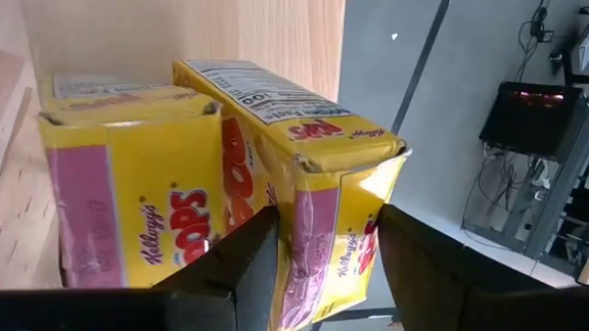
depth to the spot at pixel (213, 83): 136 mm
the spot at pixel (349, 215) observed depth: 99 mm
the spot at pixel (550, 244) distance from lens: 2353 mm
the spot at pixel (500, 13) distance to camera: 2168 mm
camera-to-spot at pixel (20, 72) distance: 271 mm
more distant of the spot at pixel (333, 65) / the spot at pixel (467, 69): the spot at pixel (467, 69)
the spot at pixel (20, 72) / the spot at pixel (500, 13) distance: 2656 mm
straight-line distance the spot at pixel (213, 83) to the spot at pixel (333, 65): 149 mm
